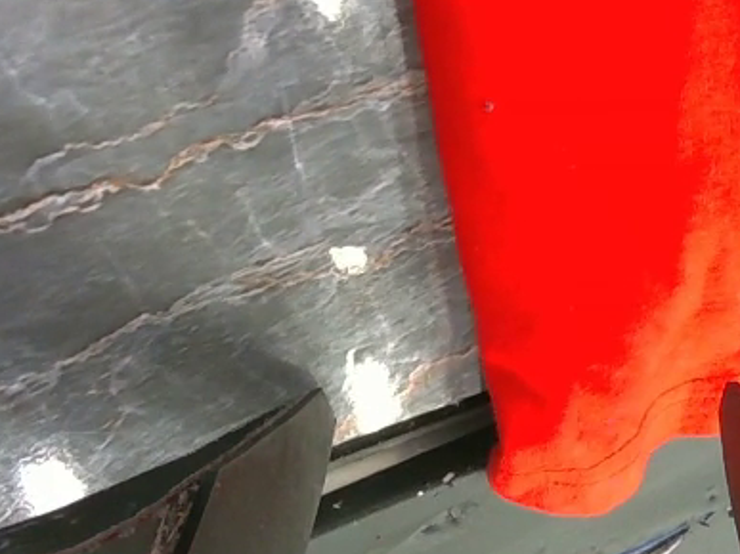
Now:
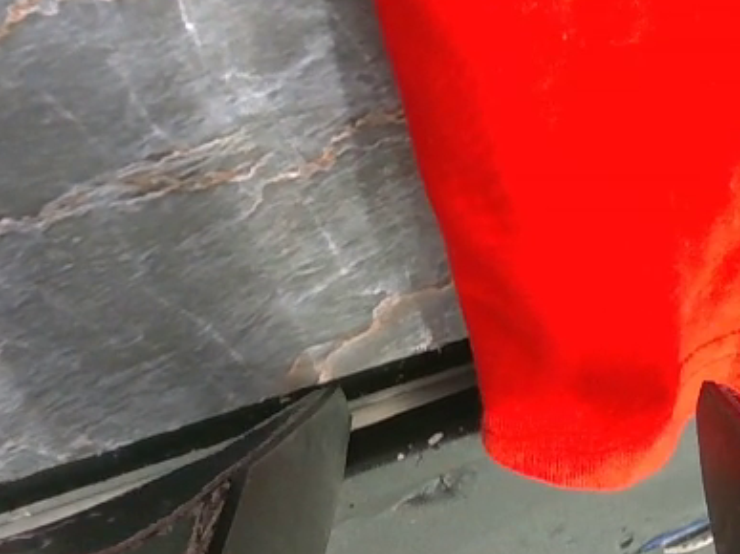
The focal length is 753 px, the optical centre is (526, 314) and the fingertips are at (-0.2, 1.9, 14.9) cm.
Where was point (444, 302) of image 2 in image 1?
[464, 366]
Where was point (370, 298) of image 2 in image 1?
[408, 365]
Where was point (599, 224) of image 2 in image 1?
[591, 304]
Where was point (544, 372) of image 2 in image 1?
[544, 420]
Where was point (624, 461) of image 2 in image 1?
[605, 491]
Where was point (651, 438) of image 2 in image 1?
[625, 471]
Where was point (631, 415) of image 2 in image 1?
[611, 452]
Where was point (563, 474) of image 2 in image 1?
[556, 504]
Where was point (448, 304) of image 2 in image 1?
[467, 367]
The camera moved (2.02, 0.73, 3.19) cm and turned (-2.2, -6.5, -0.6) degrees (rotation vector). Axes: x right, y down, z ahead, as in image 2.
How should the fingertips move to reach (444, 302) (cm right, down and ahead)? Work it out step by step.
Match in image 1: (464, 366)
Lens distortion: small
With the camera's turn undone = (464, 366) rotated by (2.2, 6.5, 0.6) degrees = (549, 337)
Disparity in x = 549 - 444 = 105 px
Pixels from centre = 549 - 526 = 23 px
Depth = (focal length * move right - pixels from centre * move ahead) / disparity = (753 * 2.02 - 23 * 3.19) / 105 = (1521.06 - 73.37) / 105 = 1447.69 / 105 = 13.8 cm
Right of the camera = (x - centre x) * depth / focal length = (444 - 526) * 13.8 / 753 = -1.5 cm
Down from the camera = (y - centre y) * depth / focal length = (302 - 314) * 13.8 / 753 = -0.2 cm
From the fingertips = (right, down, depth) - fingertips = (-1.5, -0.2, 13.8) - (-0.2, 1.9, 14.9) = (-1.3, -2.1, -1.1) cm
Would closing now pinch that exact spot? no
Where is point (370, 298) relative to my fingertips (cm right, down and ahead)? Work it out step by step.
Match in image 1: (408, 365)
Lens distortion: small
With the camera's turn undone = (408, 365) rotated by (2.2, 6.5, 0.6) degrees = (494, 335)
Disparity in x = 494 - 370 = 124 px
Pixels from centre = 494 - 526 = -32 px
Depth = (focal length * move right - pixels from centre * move ahead) / disparity = (753 * 2.02 - (-32) * 3.19) / 124 = (1521.06 - (-102.08)) / 124 = 1623.14 / 124 = 13.1 cm
Right of the camera = (x - centre x) * depth / focal length = (370 - 526) * 13.1 / 753 = -2.7 cm
Down from the camera = (y - centre y) * depth / focal length = (298 - 314) * 13.1 / 753 = -0.3 cm
From the fingertips = (right, down, depth) - fingertips = (-2.7, -0.3, 13.1) - (-0.2, 1.9, 14.9) = (-2.5, -2.2, -1.8) cm
Would closing now pinch that exact spot? no
